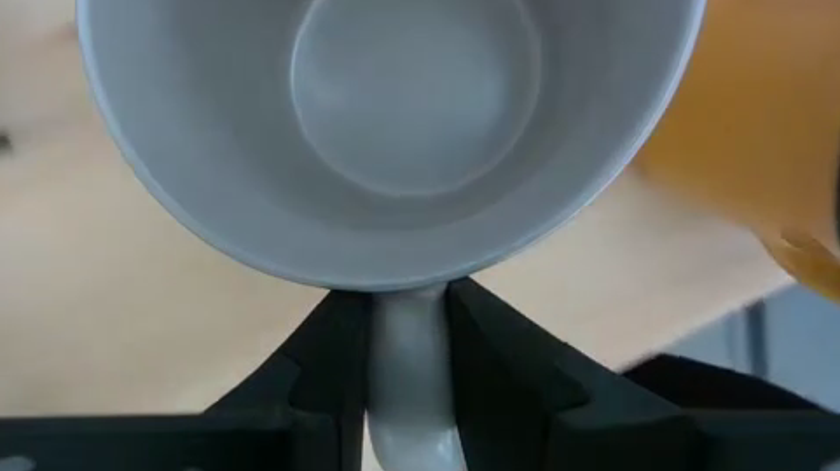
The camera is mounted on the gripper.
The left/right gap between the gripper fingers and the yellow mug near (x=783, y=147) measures 11 centimetres to the right.
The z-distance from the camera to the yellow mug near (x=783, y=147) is 16 centimetres.
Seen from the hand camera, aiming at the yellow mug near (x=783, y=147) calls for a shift up.
